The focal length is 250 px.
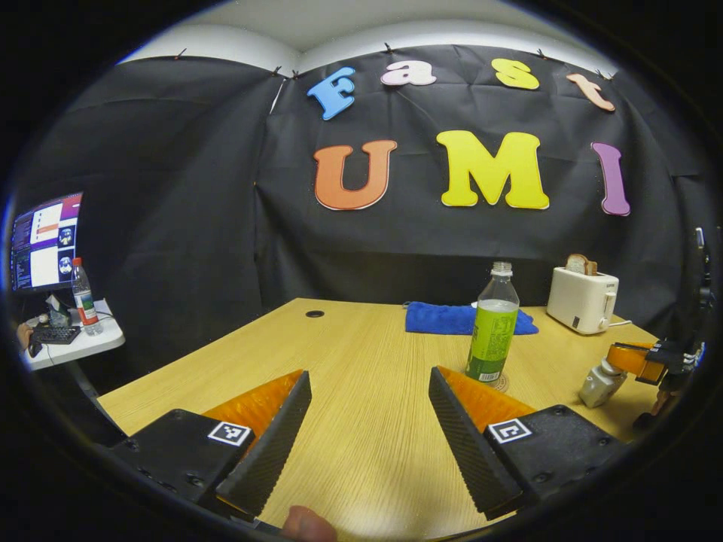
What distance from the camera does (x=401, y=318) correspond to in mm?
577

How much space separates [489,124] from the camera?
506mm

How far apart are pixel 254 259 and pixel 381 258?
18.67 inches

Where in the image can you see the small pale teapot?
[596,383]

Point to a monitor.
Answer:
(45,241)

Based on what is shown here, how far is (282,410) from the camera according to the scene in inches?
3.55

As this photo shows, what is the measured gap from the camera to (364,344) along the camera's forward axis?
17.24 inches

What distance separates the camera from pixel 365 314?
1.991 ft

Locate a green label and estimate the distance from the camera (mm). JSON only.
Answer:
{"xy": [492, 331], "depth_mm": 251}

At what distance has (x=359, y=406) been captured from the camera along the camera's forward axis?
0.256 metres

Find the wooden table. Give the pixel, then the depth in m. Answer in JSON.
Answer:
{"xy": [352, 354], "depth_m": 0.397}

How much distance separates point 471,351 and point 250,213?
2.760ft

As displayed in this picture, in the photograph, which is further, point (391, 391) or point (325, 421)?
point (391, 391)

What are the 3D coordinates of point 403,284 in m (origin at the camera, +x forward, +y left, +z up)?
(0.674, -0.120, -0.045)

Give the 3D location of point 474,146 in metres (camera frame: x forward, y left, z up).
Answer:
(0.537, -0.320, 0.405)

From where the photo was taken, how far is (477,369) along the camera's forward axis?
0.878 feet

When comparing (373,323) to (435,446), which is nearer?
(435,446)

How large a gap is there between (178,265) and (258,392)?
2.248ft

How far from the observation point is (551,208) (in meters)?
0.484

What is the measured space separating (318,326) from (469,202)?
52.6cm

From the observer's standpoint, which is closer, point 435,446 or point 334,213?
point 435,446
